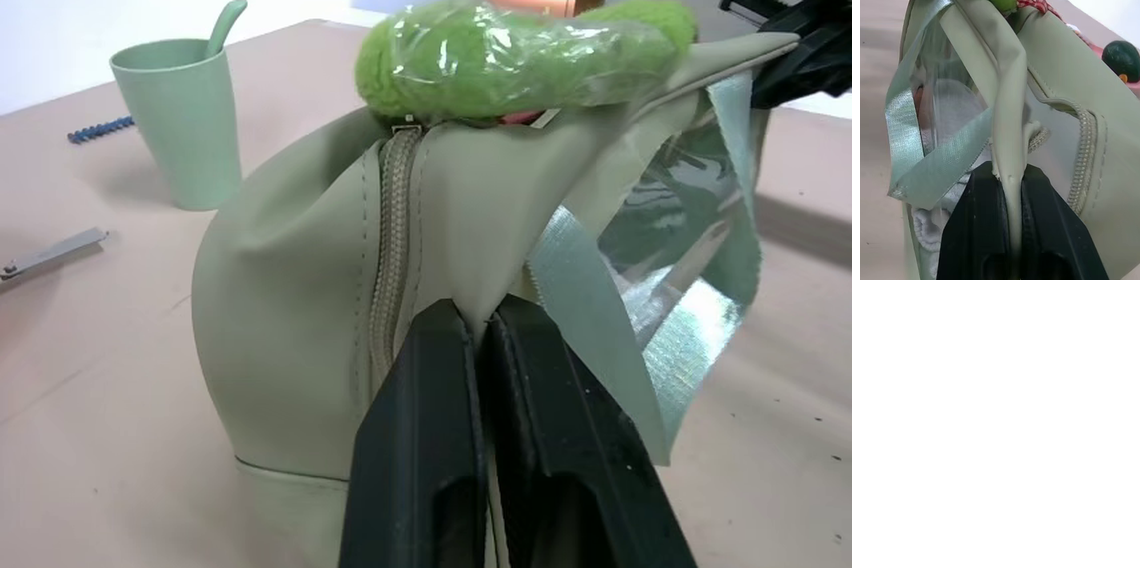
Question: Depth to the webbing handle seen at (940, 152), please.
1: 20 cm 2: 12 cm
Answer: 2

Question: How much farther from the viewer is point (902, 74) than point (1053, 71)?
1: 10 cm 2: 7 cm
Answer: 2

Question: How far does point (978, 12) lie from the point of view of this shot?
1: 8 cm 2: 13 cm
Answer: 2

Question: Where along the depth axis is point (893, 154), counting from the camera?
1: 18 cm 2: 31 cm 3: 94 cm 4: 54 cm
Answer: 1

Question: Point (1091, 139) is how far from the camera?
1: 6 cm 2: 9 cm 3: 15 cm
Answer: 2

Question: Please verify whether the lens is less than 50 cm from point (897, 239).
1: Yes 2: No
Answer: 1

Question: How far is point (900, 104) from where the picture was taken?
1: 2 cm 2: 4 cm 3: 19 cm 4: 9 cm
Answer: 3

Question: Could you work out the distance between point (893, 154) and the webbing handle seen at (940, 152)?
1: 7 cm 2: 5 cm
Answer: 1

